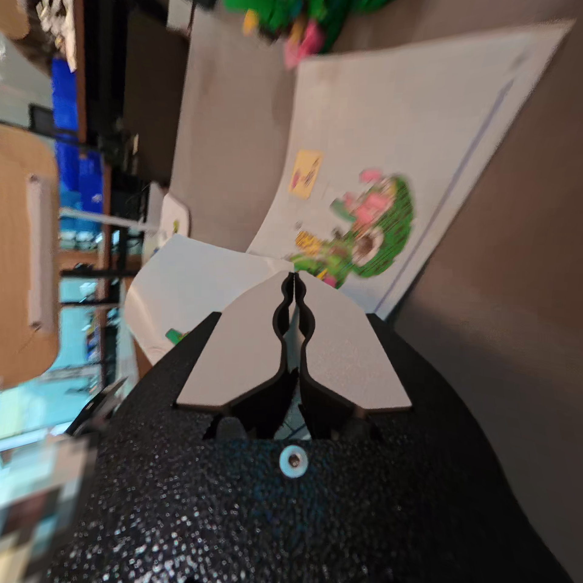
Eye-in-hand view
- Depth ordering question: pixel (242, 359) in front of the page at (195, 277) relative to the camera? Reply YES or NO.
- YES
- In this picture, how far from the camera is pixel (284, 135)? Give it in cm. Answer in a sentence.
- The distance from the camera to pixel (284, 135) is 18.4 cm.
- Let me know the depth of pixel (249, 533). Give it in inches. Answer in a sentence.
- Pixel (249, 533) has a depth from the camera of 1.6 in.
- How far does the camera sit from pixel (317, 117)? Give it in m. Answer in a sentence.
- The range from the camera to pixel (317, 117) is 0.154 m.
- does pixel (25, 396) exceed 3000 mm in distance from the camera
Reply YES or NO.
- YES
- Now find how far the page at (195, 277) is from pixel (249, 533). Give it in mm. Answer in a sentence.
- The actual distance between pixel (249, 533) and the page at (195, 277) is close to 162 mm.
